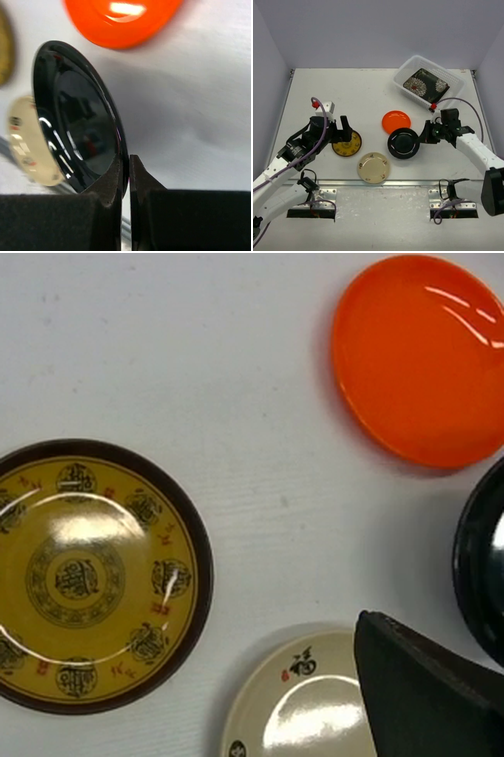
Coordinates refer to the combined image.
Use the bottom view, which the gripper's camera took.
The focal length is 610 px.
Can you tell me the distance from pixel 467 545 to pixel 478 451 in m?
0.075

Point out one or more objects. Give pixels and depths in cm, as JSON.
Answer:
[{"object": "brown-yellow patterned plate", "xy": [73, 575], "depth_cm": 32.5}]

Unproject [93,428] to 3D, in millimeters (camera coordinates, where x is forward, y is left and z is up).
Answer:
(350, 93, 44)

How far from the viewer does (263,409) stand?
1.279 ft

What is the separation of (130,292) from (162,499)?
0.132 m

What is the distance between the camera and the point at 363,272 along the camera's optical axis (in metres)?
0.420

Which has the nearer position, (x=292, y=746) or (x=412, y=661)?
(x=412, y=661)

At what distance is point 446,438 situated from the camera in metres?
0.426

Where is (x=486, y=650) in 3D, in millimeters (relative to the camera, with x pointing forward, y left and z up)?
(373, -142, -89)

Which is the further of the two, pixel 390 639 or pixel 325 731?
pixel 325 731

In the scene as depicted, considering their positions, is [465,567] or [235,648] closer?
[235,648]

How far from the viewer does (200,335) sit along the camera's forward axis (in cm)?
38.6

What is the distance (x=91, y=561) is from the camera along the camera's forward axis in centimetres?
33.0

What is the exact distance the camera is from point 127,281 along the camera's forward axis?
0.377 metres

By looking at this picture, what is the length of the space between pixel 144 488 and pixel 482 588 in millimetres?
222

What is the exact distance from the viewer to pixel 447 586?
40.9 cm

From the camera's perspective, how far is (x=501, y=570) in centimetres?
40.1

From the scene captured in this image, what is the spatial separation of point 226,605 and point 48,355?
0.589 feet
